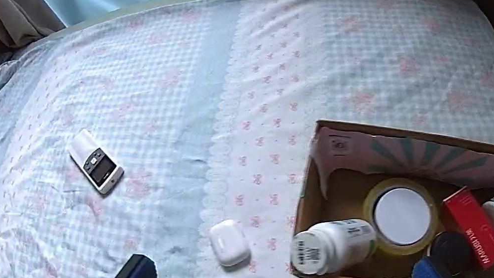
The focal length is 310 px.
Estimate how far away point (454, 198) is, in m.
0.34
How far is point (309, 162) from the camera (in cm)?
32.2
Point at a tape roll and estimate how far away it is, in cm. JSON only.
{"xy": [400, 216], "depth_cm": 33.6}
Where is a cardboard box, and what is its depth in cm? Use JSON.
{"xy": [391, 272], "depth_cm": 34.4}
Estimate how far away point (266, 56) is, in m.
0.54
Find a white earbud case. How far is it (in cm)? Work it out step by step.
Position in the image: (230, 243)
Edge pixels: (213, 250), (245, 236)
Apparent span = √((245 - 213)² + (250 - 236)²) = 35 px
Real span ≈ 4.7 cm
Depth = focal length × real span / apparent span = 310 × 4.7 / 35 = 41.6 cm
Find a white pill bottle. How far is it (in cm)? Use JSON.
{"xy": [331, 246], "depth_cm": 25.8}
